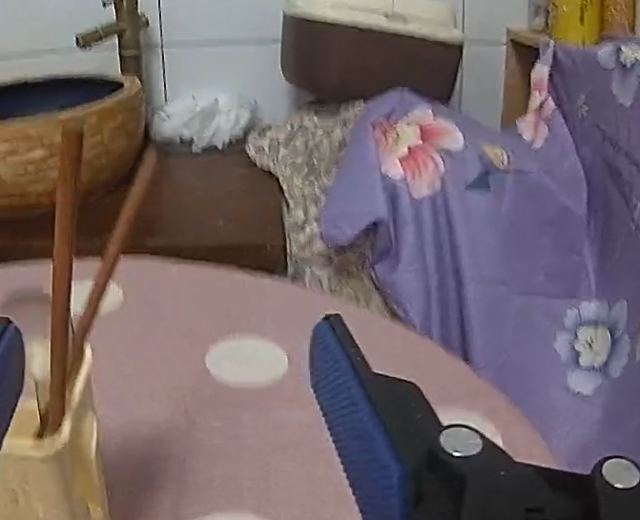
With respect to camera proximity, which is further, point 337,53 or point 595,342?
point 337,53

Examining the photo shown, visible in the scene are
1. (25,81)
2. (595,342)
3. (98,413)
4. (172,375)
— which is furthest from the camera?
(25,81)

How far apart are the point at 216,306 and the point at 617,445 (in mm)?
523

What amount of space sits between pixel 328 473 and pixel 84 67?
0.92 m

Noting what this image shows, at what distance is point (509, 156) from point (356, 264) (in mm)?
246

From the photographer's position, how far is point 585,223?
2.527 ft

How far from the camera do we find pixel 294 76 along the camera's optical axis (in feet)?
2.98

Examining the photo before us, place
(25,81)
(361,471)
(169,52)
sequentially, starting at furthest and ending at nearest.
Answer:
(169,52) → (25,81) → (361,471)

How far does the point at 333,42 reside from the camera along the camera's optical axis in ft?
2.74

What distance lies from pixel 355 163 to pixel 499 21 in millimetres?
613

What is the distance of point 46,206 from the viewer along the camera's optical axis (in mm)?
728

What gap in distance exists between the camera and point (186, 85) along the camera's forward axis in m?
1.05

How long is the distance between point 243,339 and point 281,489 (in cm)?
17.7

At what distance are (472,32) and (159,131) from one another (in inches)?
25.34

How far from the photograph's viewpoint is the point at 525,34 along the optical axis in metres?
1.03

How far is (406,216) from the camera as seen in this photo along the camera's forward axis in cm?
67.3

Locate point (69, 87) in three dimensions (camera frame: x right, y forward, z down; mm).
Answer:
(-431, 920, -299)

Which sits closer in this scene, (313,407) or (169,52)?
(313,407)

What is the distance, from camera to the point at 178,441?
1.344 ft

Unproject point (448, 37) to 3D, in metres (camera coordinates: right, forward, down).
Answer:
(0.215, 0.862, -0.335)

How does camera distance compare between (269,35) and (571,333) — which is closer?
(571,333)

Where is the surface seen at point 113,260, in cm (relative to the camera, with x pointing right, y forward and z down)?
(-9.2, 25.0, 0.1)

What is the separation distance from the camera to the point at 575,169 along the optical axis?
0.82 metres
